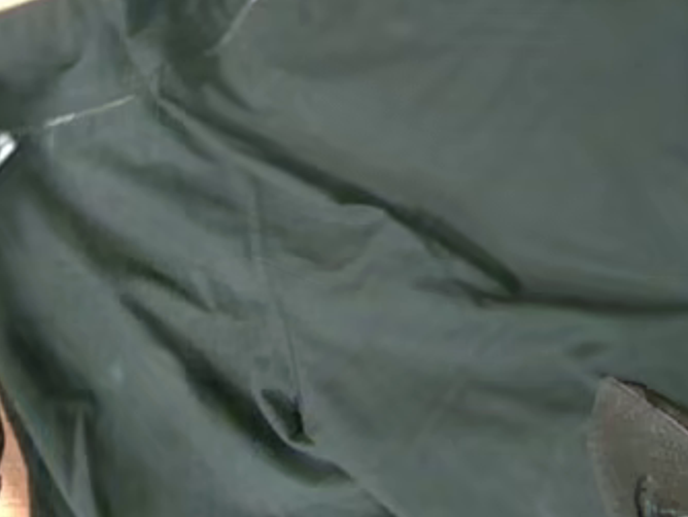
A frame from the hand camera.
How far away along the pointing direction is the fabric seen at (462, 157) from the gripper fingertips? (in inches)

10.1in.

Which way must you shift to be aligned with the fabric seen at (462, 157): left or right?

Right.

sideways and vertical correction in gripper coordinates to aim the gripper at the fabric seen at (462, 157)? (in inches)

Right by 3.1in; down by 2.9in.

